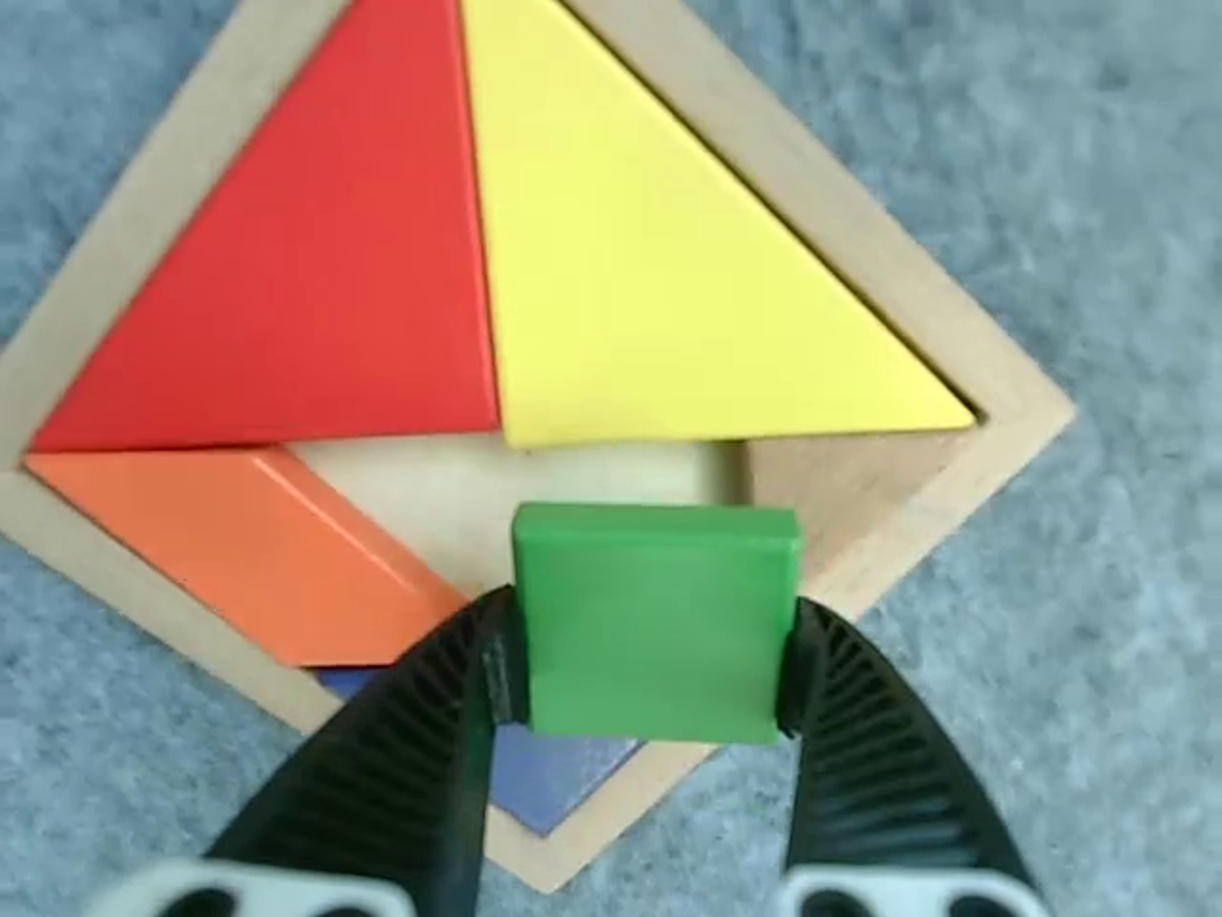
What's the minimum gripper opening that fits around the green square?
34 millimetres
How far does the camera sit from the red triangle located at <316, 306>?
118 millimetres
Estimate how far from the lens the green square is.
109 millimetres
